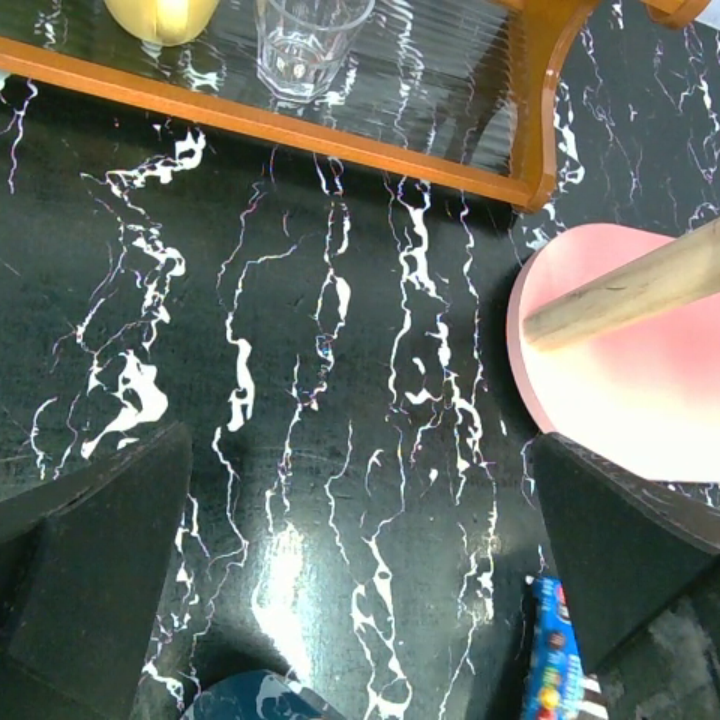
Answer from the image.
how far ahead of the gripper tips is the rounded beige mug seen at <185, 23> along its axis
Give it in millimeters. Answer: 266 mm
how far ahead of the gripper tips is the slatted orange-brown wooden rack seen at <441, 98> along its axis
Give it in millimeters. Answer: 338 mm
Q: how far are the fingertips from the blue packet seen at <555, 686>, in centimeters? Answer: 25.2 cm
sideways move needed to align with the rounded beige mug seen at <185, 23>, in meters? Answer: 0.103 m left
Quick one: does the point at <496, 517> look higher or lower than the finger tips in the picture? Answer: Lower
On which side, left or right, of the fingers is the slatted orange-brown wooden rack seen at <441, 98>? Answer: Right
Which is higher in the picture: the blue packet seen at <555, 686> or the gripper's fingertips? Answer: The gripper's fingertips
